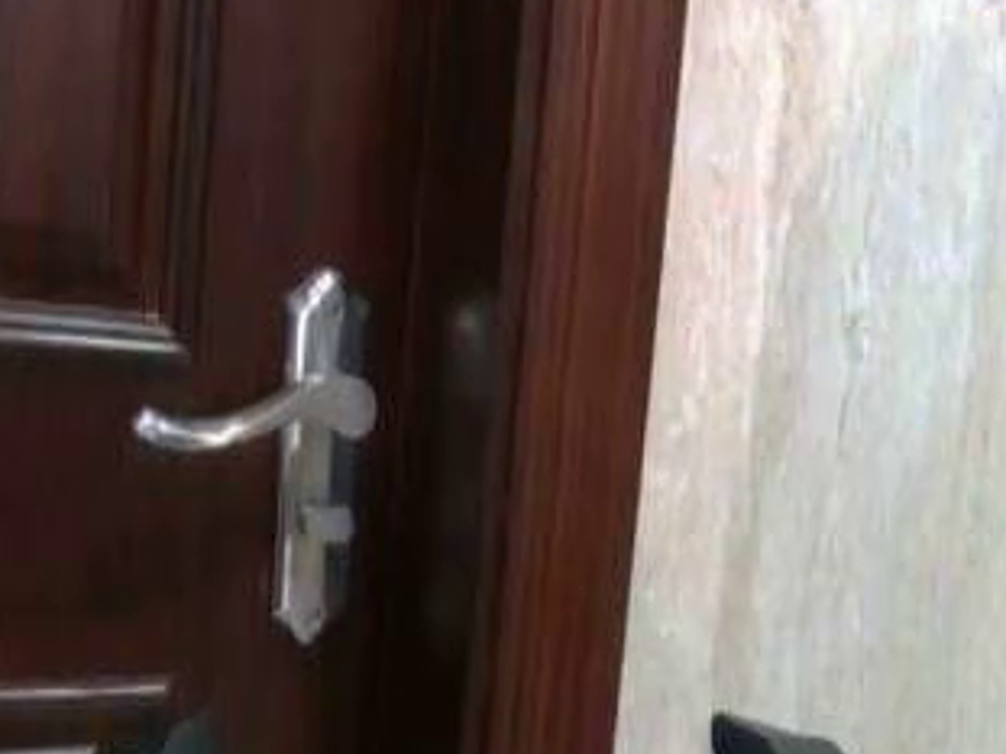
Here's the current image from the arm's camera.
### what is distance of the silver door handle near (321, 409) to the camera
51.3 cm.

